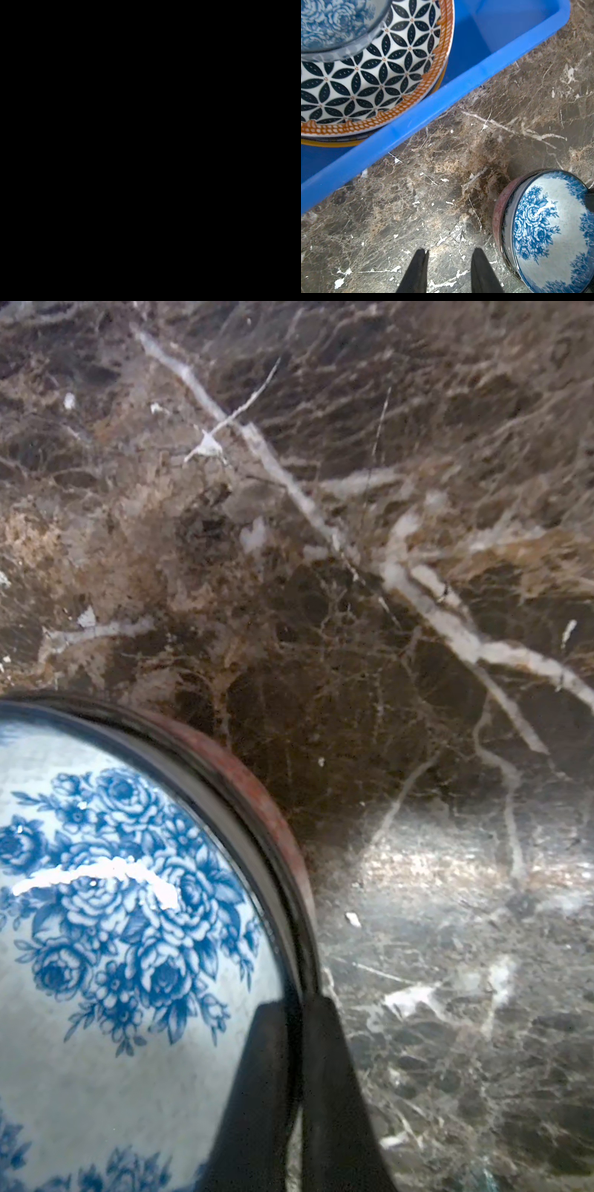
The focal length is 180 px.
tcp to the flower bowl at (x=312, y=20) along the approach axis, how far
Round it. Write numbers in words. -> five inches
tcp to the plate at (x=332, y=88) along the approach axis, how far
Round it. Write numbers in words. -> four inches
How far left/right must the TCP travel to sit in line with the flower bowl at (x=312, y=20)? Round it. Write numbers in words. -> left by four inches
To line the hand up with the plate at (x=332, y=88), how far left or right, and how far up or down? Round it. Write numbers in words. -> left by four inches; up by three inches
